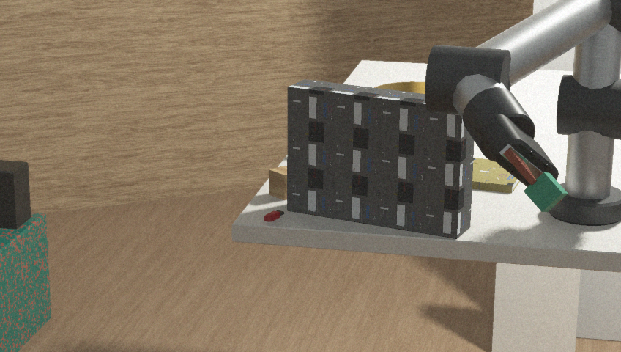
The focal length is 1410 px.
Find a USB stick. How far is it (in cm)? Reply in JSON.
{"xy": [273, 215], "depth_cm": 213.8}
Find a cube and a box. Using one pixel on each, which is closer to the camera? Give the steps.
Cube: pixel (545, 192), depth ≈ 167.7 cm
Box: pixel (377, 159), depth ≈ 209.5 cm
Compare the depths: 167.7 < 209.5
Closer: cube
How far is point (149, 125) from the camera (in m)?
4.916
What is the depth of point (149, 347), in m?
3.801
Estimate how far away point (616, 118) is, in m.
2.085
